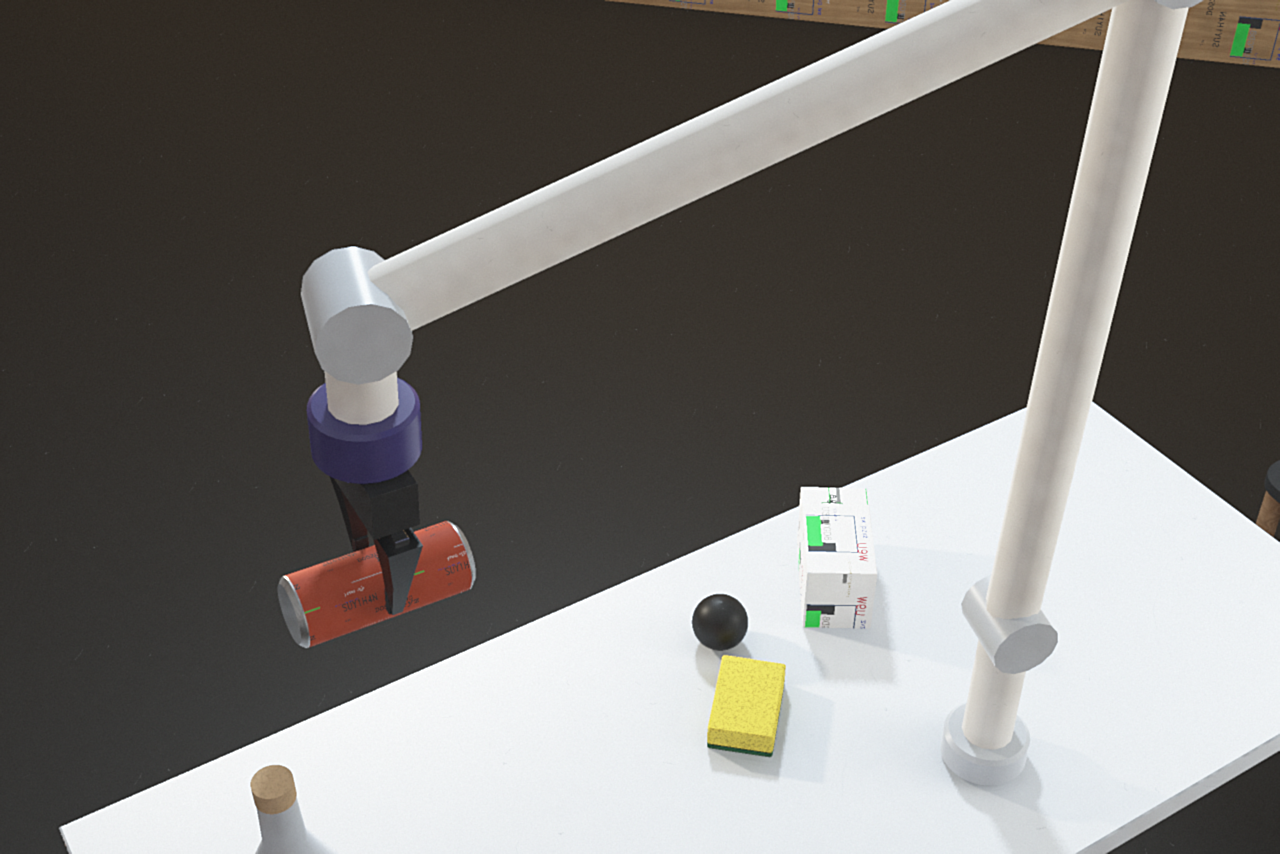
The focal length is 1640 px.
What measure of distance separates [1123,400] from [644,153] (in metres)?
2.311

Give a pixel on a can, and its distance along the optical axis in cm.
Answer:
[361,586], 115.0 cm

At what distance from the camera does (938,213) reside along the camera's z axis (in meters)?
3.651

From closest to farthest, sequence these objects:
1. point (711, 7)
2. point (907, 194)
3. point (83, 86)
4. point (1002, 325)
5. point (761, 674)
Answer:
point (761, 674)
point (1002, 325)
point (907, 194)
point (83, 86)
point (711, 7)

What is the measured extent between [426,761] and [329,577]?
1.437 ft

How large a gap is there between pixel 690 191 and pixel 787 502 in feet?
6.310

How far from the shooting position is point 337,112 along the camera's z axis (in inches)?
158.10

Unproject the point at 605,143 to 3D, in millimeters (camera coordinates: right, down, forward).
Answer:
(-82, -674, 3895)

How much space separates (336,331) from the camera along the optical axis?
3.269 feet

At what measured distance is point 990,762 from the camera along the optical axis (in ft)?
4.879

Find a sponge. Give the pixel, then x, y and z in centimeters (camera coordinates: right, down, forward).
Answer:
(746, 706), at (10.0, 26.4, 154.6)

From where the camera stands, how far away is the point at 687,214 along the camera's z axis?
11.976 ft

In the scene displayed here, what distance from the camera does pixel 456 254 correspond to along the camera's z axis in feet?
3.316

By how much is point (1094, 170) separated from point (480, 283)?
0.434 meters

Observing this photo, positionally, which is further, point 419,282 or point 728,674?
point 728,674

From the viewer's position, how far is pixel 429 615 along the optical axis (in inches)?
106.24

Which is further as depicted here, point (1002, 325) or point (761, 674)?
point (1002, 325)

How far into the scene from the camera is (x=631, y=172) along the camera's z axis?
1.012 meters

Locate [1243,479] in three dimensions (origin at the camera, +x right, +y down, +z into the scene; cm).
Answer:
(108.8, 9.5, 295.5)
